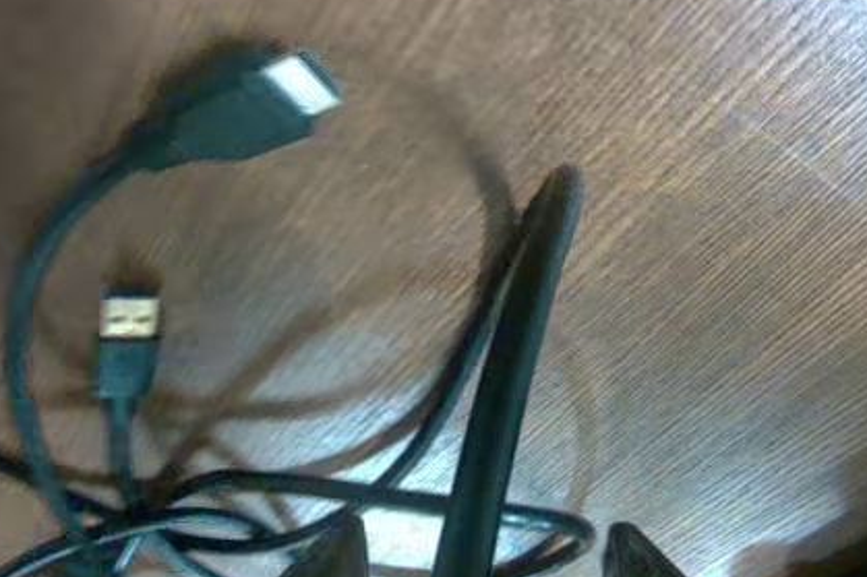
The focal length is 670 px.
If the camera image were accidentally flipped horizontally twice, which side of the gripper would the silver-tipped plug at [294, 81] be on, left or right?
left
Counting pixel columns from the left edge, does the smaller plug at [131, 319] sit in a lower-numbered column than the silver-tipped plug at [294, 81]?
yes
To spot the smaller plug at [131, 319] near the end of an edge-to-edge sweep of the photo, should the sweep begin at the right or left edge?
right
